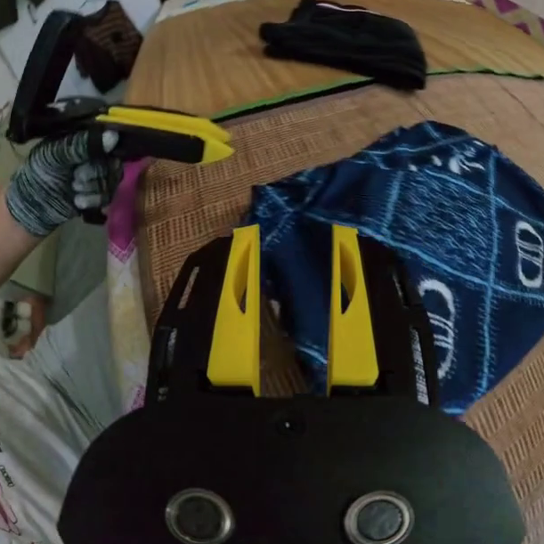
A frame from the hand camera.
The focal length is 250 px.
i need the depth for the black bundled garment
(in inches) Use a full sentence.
The camera sees the black bundled garment at a depth of 12.1 inches.
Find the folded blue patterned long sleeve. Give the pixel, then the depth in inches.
(x=447, y=223), 8.1 inches
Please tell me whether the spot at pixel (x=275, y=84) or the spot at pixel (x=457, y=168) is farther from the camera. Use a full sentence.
Of the spot at pixel (x=275, y=84) and the spot at pixel (x=457, y=168), the one farther from the camera is the spot at pixel (x=275, y=84).
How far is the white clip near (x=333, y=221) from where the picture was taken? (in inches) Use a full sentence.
This photo doesn't show any white clip.
